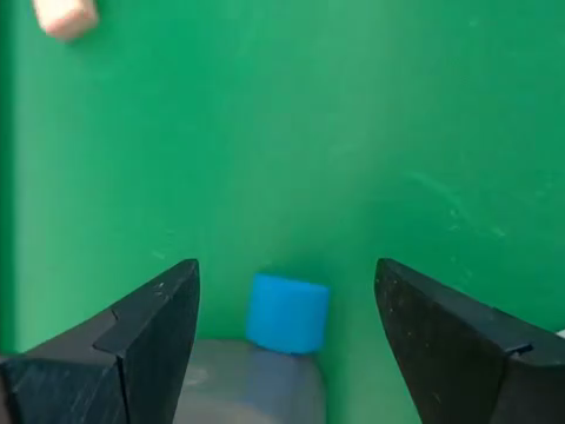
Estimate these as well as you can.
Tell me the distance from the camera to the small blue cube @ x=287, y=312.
0.173 m
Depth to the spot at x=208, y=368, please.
0.168 m
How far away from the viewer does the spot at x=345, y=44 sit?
0.185 m
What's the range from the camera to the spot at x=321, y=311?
0.179 m
